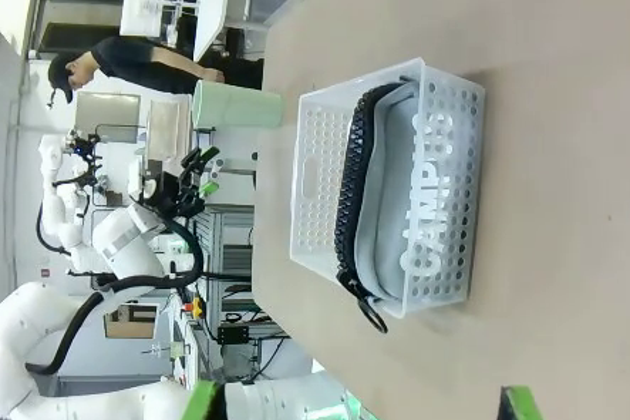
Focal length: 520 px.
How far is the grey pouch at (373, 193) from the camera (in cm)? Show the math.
Actual span ≈ 20.2 cm
Endpoints: (365, 315), (382, 86)
Span in the image = sqrt((382 - 365)^2 + (315 - 86)^2) = 230 px
Distance = focal length * actual span / span in the image = 520 * 20.2 / 230 = 45.7 cm
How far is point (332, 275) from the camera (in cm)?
57.2
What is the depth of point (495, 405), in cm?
40.8
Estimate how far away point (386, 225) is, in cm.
44.6
